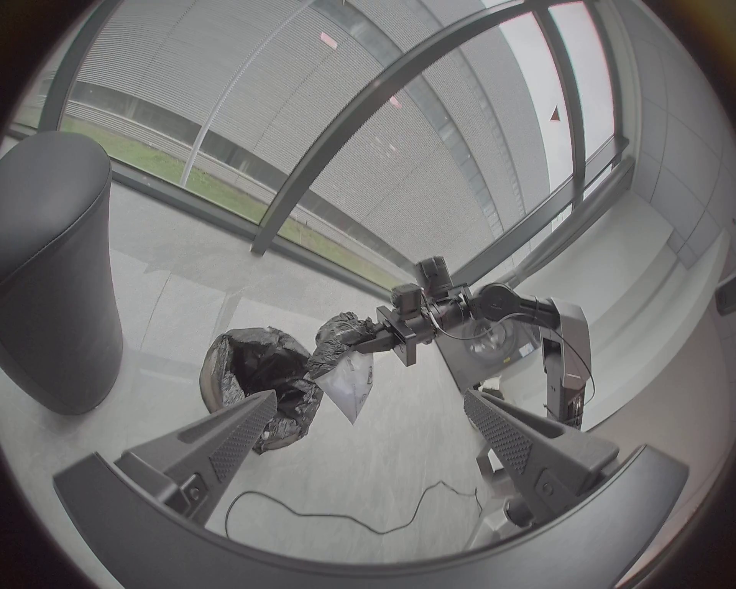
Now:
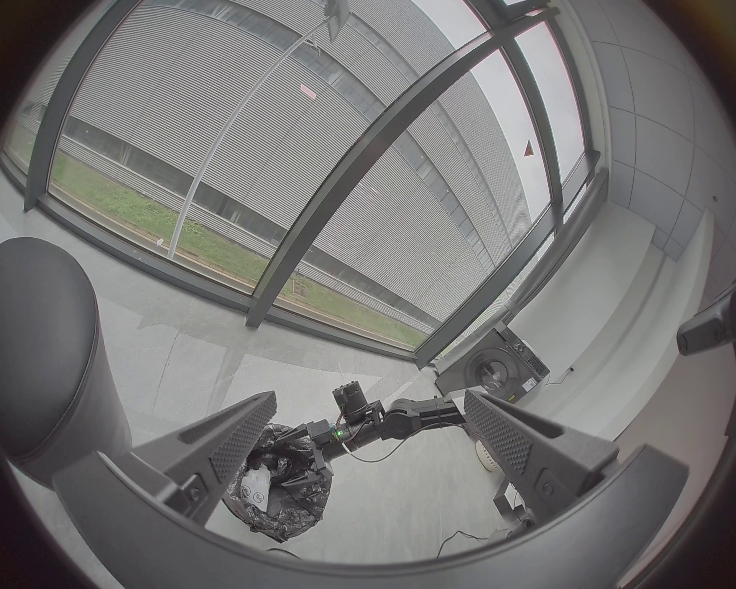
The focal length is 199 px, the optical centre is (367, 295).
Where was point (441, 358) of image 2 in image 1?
hidden
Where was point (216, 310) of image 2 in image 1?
[222, 235]
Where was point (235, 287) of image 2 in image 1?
[242, 216]
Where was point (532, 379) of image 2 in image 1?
[530, 345]
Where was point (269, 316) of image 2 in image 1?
[274, 245]
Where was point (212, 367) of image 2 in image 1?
[214, 285]
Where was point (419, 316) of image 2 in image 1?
hidden
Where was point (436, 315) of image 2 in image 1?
hidden
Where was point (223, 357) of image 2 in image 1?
[226, 277]
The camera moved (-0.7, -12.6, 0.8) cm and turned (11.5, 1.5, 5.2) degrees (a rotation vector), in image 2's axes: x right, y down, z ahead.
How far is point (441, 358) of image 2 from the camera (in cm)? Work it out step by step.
In image 1: hidden, so can't triangulate
Depth by eye: about 191.0 cm
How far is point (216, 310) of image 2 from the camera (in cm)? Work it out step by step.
In image 1: (222, 235)
Lens distortion: too large to triangulate
Depth by eye: about 78.1 cm
